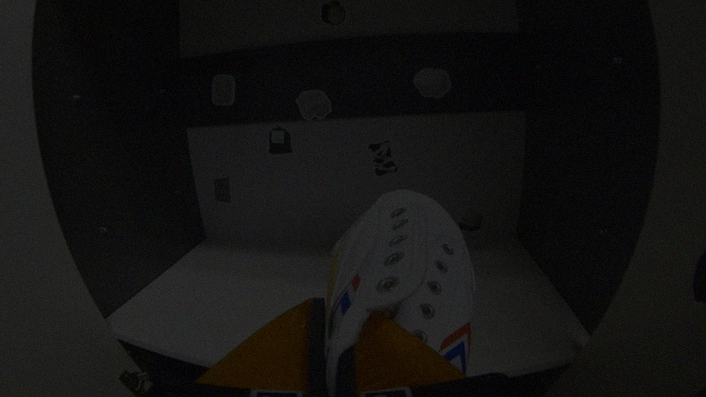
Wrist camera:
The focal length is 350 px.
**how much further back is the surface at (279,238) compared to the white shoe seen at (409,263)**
approx. 15.2 inches

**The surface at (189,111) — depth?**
approx. 18.2 inches

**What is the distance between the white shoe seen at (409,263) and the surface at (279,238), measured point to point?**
approx. 16.3 inches

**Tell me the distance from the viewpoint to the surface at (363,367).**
approx. 3.8 inches

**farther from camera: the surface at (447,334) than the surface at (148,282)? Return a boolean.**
false

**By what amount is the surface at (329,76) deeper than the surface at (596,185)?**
approx. 6.7 inches

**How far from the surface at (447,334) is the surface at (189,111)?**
approx. 19.3 inches

